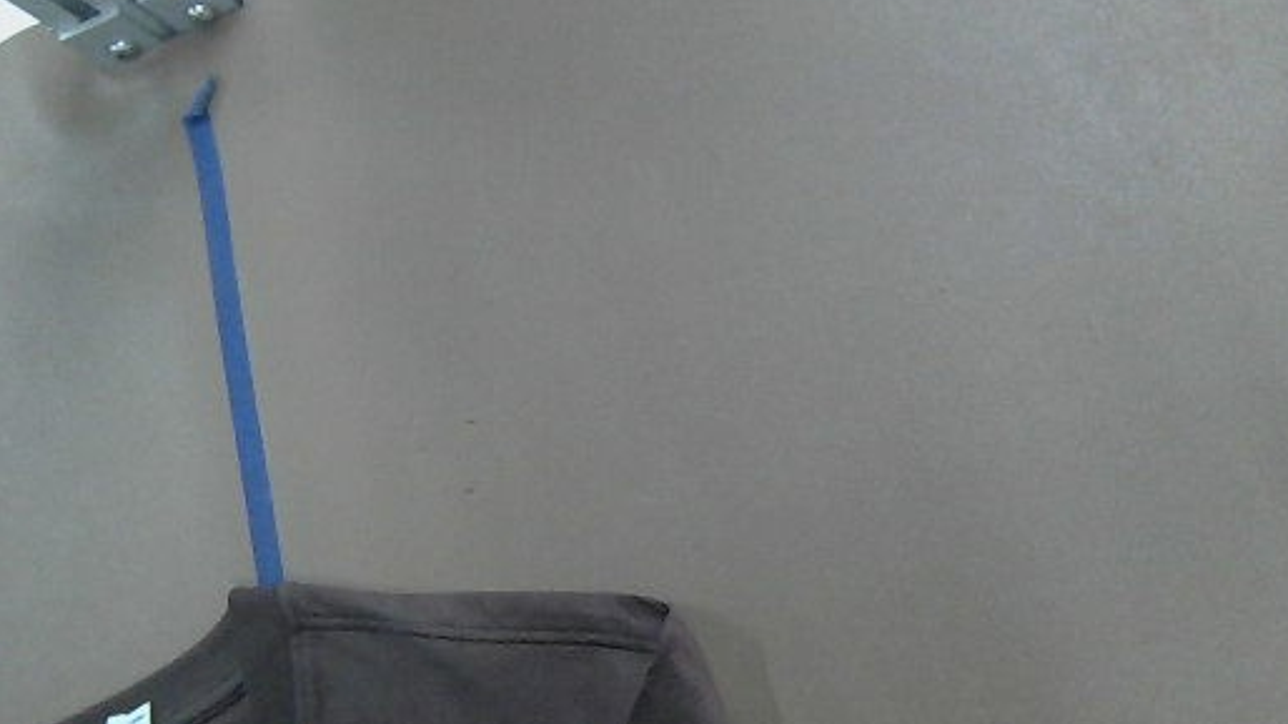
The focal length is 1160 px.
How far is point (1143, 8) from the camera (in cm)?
31.0
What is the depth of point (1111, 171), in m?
0.308
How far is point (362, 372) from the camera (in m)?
0.372
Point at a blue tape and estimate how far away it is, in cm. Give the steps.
Location: (199, 121)
Edge pixels: (198, 93), (267, 584)
Apparent size = sqrt((267 - 198)^2 + (584 - 93)^2) = 496 px
Real size: about 17.5 cm
Distance from the camera = focal length * real size / apparent size = 1160 * 17.5 / 496 = 40.9 cm
